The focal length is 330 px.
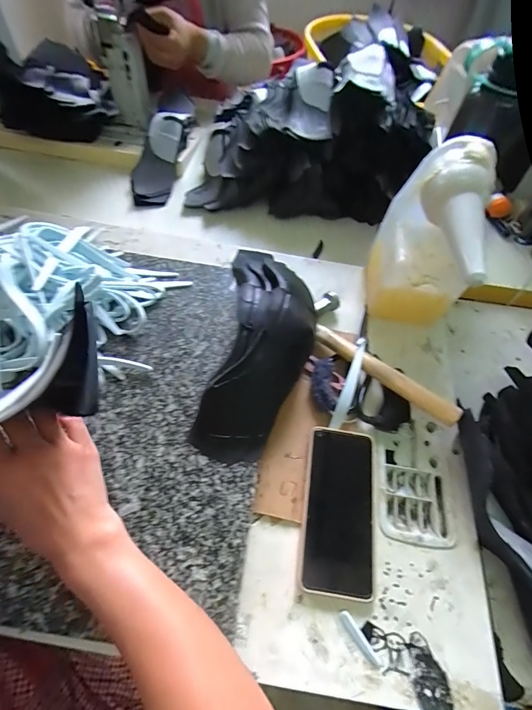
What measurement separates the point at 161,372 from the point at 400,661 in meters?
0.38

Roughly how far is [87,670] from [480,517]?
0.46 m

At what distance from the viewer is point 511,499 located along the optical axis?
38.9 centimetres

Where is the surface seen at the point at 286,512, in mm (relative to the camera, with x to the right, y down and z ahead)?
(22, 170, 359)

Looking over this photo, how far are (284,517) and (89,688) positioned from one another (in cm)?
28.7

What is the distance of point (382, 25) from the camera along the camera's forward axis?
98.9 centimetres

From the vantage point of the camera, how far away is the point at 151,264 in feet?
1.67

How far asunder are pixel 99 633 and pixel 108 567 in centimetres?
8.0

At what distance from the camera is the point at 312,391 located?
0.42 m

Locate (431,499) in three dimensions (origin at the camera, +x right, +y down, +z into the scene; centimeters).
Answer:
(19.1, 16.6, 38.5)

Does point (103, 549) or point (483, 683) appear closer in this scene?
point (103, 549)

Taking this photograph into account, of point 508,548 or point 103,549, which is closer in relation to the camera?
point 103,549

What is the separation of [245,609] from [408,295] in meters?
0.41

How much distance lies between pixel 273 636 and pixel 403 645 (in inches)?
4.79

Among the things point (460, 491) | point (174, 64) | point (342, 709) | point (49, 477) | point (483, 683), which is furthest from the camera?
point (174, 64)

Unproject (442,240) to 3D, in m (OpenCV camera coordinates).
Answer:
(0.208, -0.134, 0.391)

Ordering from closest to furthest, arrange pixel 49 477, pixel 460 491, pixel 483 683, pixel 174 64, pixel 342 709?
pixel 49 477 → pixel 483 683 → pixel 460 491 → pixel 342 709 → pixel 174 64

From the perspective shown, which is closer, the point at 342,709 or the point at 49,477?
the point at 49,477

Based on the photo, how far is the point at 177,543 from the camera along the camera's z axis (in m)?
0.33

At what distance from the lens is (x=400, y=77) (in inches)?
35.36

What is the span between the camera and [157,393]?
40.3 cm

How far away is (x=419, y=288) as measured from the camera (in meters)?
0.43

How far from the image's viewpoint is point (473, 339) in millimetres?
536
